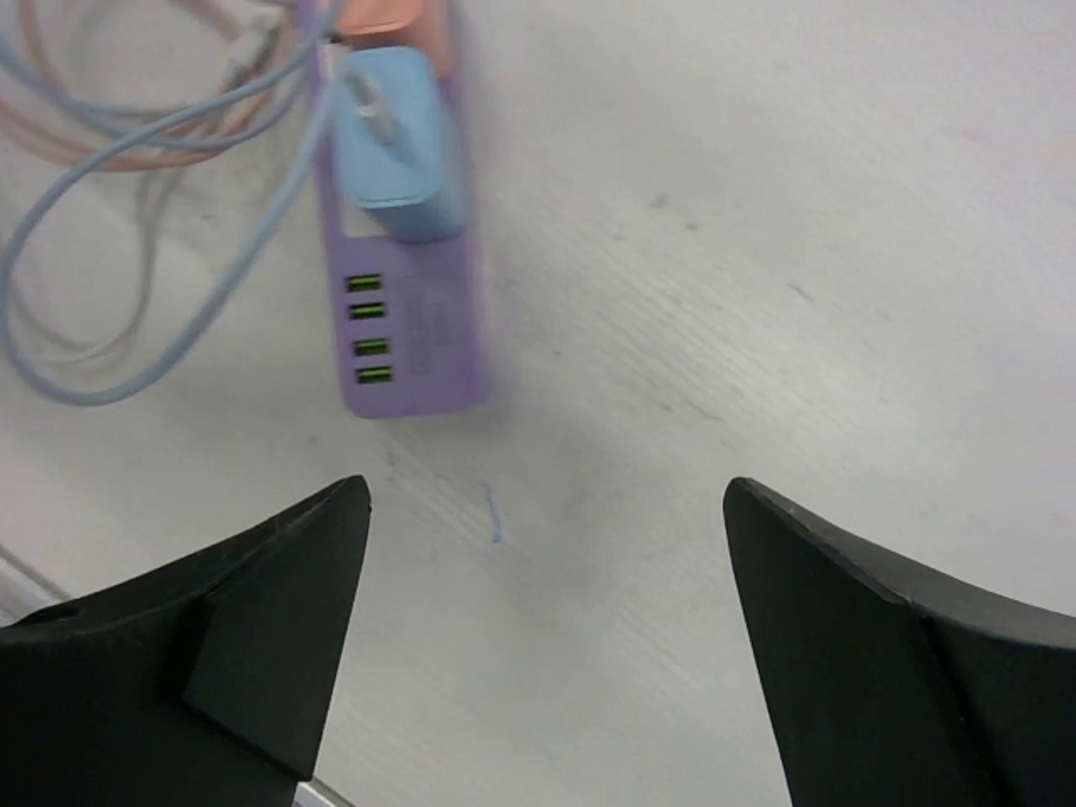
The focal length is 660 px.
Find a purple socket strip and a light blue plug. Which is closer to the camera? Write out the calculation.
Purple socket strip: pixel (427, 370), depth ≈ 22.3 cm
Light blue plug: pixel (400, 172), depth ≈ 17.5 cm
Compare the depths: 17.5 < 22.3
Closer to the camera: light blue plug
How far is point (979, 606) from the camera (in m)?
0.077
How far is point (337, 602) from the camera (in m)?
0.127
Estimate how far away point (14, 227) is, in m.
0.253
